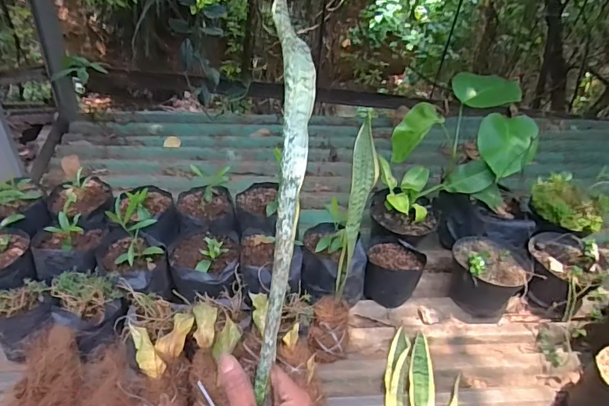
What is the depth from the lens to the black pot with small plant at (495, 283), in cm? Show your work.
Edges: (487, 237), (487, 320)
Actual size parallel to the image plane ~ 19.5 cm
Apparent size = 320 - 237 = 83 px
Focal length ~ 450 px
Depth = focal length * actual size / apparent size = 450 * 19.5 / 83 = 105.7 cm
